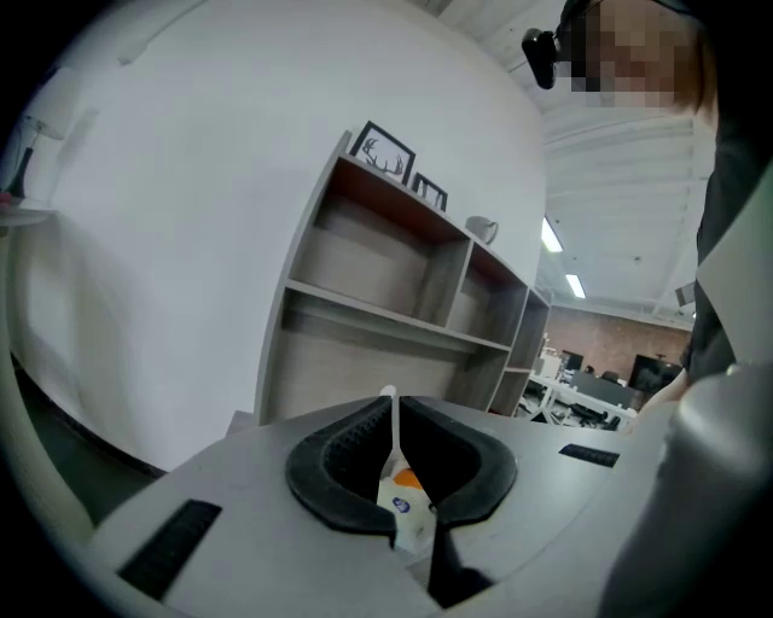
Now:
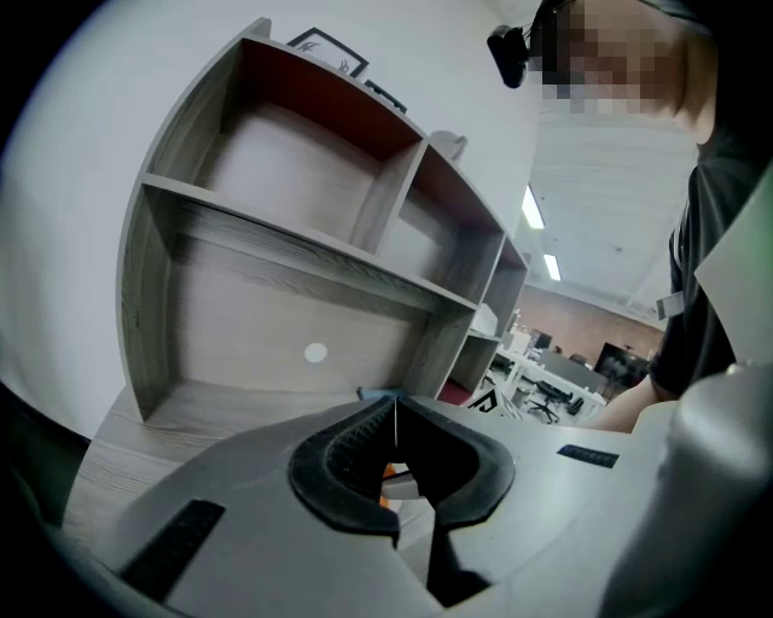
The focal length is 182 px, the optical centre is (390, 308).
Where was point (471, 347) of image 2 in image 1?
[506, 379]
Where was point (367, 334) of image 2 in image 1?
[425, 376]
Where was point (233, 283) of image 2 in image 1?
[331, 345]
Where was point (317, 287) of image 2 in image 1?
[391, 344]
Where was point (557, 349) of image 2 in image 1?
[589, 369]
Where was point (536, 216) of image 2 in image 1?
[554, 241]
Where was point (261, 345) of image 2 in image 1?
[348, 390]
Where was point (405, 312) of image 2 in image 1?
[452, 355]
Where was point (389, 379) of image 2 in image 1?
hidden
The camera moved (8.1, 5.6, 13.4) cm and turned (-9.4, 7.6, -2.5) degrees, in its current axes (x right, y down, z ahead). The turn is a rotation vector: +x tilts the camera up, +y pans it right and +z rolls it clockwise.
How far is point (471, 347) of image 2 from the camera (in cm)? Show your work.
In image 1: (506, 379)
Lens distortion: too large to triangulate
Depth by eye ≈ 66.4 cm
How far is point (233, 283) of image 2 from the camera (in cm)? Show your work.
In image 1: (331, 345)
Lens distortion: too large to triangulate
Depth by eye ≈ 25.7 cm
